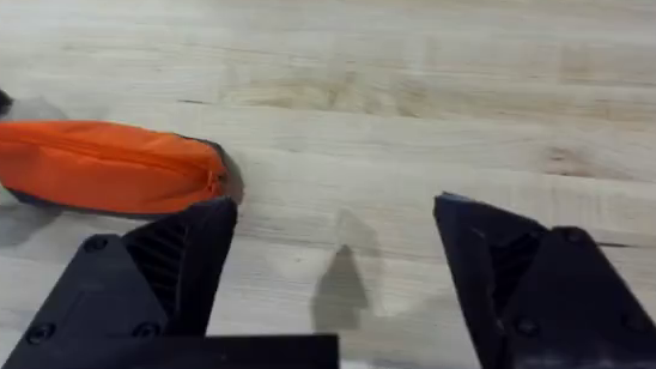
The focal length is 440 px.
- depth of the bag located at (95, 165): 0.36 meters.
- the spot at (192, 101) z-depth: 0.46 meters.
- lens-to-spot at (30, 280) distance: 0.43 meters.
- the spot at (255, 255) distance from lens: 0.40 meters.
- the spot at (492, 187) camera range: 0.39 meters.
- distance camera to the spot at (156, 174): 0.36 meters.
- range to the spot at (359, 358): 0.37 meters.
